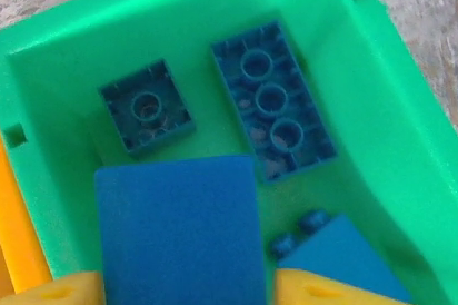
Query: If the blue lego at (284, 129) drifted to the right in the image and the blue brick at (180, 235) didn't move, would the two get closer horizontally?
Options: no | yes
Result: no
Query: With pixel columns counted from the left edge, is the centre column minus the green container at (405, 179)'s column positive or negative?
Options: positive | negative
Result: negative
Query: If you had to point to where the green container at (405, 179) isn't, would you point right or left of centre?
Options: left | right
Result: left
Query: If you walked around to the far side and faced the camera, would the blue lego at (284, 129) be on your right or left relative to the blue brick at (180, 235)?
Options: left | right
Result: left
